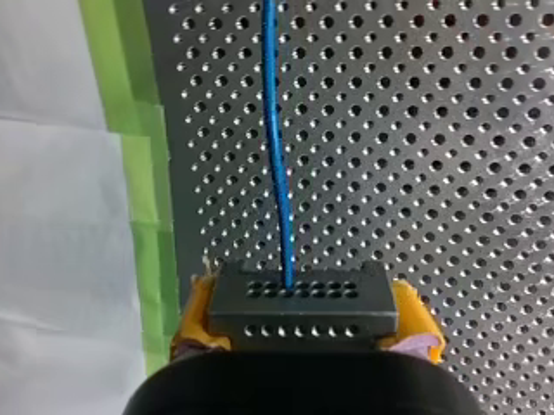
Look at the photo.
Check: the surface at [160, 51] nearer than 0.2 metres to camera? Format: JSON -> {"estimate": false}
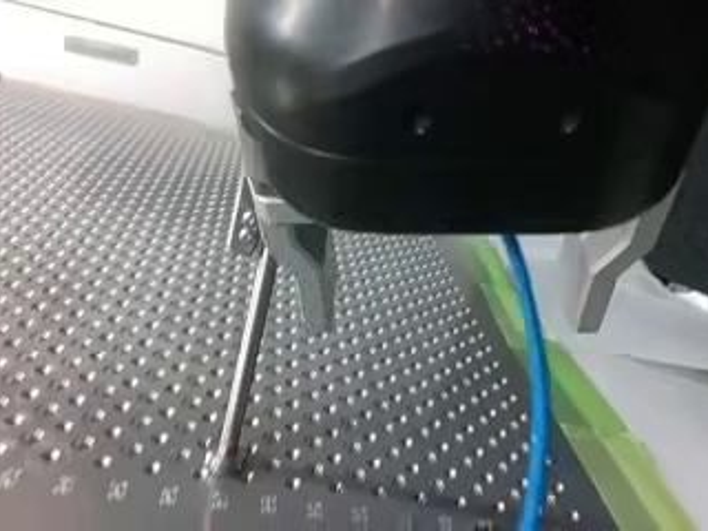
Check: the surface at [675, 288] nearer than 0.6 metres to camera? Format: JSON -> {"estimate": false}
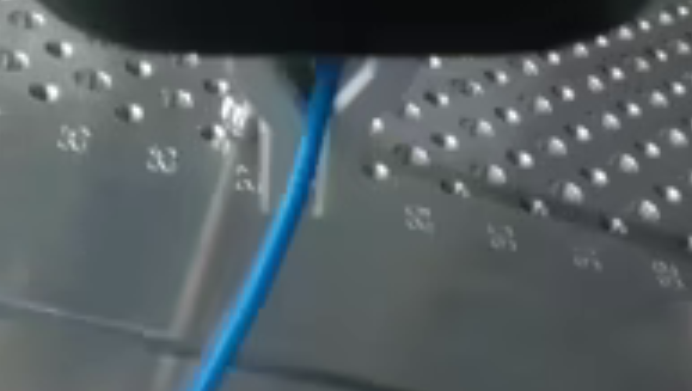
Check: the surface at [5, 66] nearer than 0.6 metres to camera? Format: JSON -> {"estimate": true}
